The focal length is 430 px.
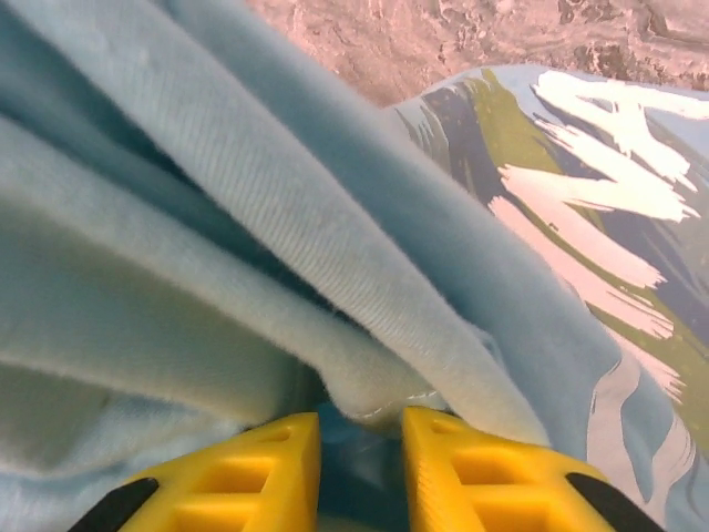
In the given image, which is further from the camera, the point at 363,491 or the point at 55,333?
the point at 363,491

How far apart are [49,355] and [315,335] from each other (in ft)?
0.13

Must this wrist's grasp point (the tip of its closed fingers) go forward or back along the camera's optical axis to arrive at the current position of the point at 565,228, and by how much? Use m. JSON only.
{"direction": "forward", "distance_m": 0.166}

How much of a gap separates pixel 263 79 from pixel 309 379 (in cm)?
5.9

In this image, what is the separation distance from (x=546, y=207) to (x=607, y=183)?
4.0 cm

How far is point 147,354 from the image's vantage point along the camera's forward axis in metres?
0.07

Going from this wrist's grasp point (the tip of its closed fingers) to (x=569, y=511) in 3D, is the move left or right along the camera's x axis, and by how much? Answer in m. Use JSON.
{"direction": "right", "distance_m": 0.026}

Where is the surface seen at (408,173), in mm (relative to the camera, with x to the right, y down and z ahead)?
(10, -18, 84)

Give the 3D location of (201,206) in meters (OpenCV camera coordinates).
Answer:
(-0.024, -0.009, 0.066)

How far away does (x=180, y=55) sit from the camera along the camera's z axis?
54mm

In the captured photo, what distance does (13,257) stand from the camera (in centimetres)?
6.0

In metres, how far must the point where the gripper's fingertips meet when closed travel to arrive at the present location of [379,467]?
0.009

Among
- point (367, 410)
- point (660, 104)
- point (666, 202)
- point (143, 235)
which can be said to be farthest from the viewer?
point (660, 104)

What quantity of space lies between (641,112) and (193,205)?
12.83 inches

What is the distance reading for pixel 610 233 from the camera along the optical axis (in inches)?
9.97

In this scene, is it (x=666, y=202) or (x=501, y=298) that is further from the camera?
(x=666, y=202)

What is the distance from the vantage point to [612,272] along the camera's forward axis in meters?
0.24

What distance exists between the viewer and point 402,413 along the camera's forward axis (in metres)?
0.09

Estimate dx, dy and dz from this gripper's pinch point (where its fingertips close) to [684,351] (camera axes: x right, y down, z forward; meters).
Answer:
(0.165, 0.008, 0.123)

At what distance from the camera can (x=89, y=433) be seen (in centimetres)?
8.5

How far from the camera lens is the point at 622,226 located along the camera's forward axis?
25.3 cm

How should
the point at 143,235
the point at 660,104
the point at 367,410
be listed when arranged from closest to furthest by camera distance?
the point at 143,235, the point at 367,410, the point at 660,104

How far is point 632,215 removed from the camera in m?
0.26

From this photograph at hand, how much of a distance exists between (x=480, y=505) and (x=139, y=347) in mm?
58

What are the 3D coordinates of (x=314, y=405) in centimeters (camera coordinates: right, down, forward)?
(-0.9, 3.1, 9.6)

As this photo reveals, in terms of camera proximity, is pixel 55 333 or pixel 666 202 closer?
pixel 55 333
